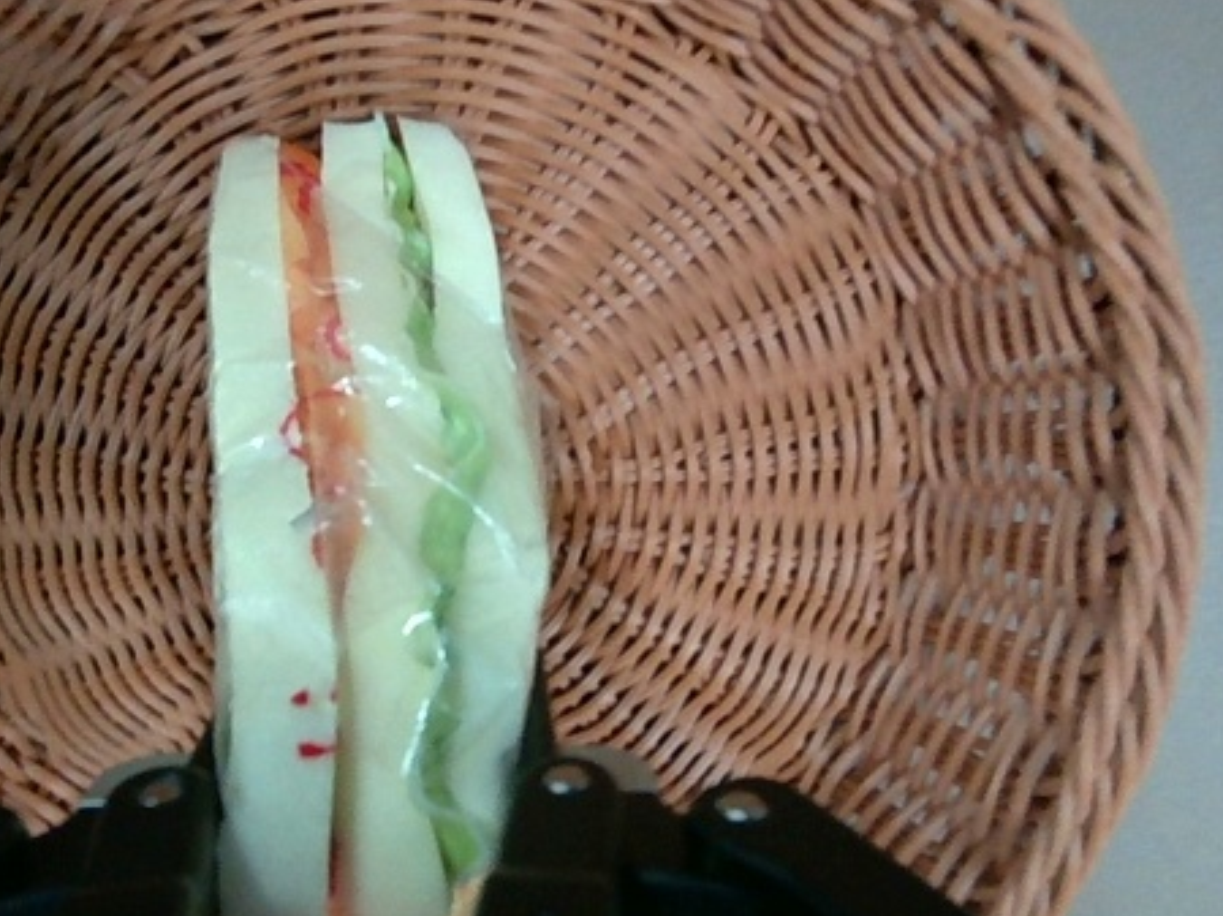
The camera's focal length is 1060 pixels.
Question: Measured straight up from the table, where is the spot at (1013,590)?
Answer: 34 mm

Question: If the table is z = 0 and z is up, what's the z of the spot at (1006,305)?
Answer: 35 mm

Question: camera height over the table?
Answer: 239 mm

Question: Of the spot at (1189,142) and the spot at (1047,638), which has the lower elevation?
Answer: the spot at (1189,142)

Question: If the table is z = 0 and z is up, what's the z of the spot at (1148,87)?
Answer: 0 mm

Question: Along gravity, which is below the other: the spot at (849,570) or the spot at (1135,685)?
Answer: the spot at (849,570)

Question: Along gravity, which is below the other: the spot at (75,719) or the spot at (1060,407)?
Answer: the spot at (75,719)

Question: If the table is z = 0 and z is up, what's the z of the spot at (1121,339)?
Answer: 54 mm

